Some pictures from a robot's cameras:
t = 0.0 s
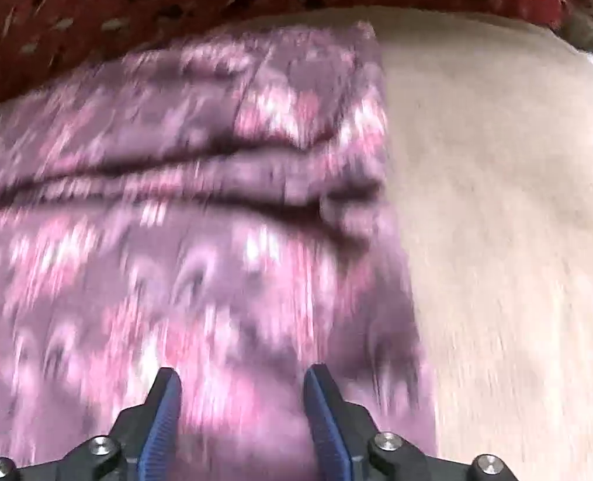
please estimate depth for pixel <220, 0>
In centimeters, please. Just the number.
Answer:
36
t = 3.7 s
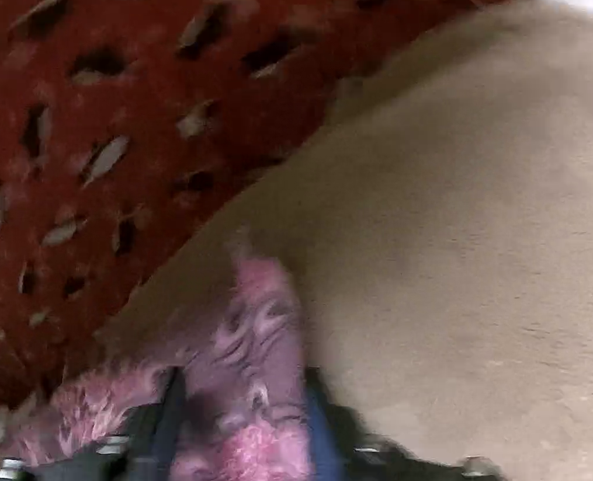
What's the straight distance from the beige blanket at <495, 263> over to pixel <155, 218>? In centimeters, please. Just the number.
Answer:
23
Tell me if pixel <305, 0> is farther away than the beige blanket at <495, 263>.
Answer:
Yes
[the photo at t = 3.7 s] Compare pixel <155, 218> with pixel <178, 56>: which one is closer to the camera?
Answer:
pixel <178, 56>
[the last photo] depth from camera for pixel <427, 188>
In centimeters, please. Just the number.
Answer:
12
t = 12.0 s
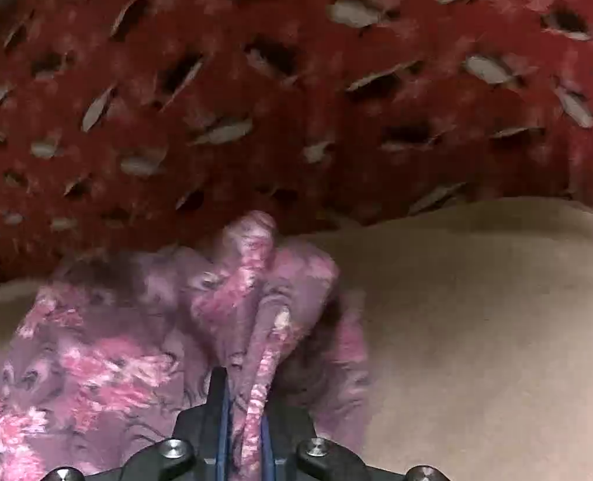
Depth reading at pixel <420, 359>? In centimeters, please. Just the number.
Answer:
16
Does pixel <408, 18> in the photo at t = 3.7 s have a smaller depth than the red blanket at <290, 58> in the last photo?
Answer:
Yes
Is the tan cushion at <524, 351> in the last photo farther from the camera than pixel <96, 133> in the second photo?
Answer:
No
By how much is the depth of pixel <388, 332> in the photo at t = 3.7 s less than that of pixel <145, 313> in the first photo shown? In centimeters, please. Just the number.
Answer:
2
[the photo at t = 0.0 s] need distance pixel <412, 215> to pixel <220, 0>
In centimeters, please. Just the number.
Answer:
37
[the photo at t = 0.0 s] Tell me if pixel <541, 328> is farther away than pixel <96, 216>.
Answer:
No
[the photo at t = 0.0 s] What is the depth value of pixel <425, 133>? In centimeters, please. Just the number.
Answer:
17
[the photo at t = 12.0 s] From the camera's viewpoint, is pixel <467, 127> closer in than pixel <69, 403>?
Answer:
No
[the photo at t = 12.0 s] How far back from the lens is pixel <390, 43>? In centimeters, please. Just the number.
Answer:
21
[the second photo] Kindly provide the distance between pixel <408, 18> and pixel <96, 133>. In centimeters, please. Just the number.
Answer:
21
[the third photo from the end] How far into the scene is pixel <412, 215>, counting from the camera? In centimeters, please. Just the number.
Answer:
15
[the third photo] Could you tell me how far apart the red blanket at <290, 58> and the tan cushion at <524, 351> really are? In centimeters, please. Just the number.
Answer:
22
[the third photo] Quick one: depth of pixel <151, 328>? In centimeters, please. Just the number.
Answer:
16
